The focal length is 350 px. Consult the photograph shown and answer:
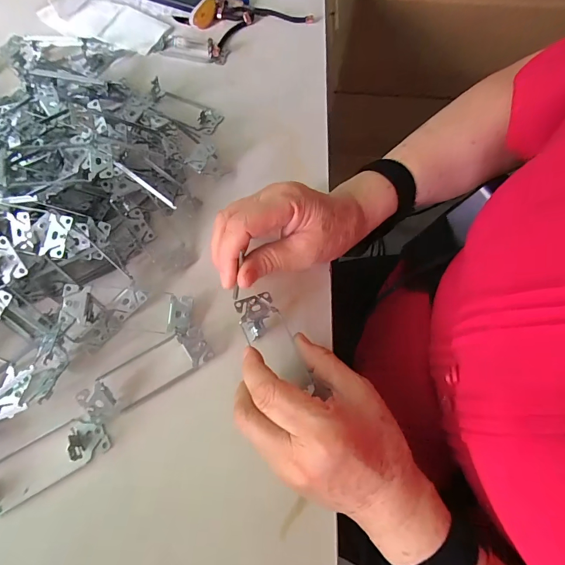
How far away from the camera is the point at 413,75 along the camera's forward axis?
817 millimetres

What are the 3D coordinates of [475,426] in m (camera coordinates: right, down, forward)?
(0.113, 0.085, 0.221)

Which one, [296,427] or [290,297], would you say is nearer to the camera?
[296,427]

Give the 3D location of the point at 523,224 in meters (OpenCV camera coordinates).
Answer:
(0.145, -0.036, 0.225)

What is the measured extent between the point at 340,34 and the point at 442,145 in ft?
1.83

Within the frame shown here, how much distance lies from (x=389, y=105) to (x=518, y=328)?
0.84 meters

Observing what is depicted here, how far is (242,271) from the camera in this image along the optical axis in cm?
25.9

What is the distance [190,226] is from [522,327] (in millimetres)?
279

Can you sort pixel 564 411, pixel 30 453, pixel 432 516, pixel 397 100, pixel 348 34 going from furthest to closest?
pixel 397 100 > pixel 348 34 > pixel 30 453 > pixel 432 516 > pixel 564 411

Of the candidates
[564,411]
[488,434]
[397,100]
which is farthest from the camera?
[397,100]

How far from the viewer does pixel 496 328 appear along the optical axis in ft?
0.71

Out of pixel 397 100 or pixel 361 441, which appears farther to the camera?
pixel 397 100

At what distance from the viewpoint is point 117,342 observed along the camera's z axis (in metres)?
0.30

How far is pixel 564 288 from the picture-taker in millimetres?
192

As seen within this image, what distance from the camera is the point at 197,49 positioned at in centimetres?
44.6

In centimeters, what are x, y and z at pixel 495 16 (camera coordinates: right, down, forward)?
(40.8, -51.7, 70.1)

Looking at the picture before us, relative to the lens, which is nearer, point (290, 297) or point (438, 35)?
point (290, 297)

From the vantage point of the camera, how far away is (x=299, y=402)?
22.7cm

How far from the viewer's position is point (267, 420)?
23.1 cm

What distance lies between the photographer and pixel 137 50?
0.45 metres

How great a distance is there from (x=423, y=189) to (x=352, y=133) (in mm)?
726

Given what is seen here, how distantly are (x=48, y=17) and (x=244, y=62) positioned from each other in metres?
0.28

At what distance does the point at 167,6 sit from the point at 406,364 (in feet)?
1.84
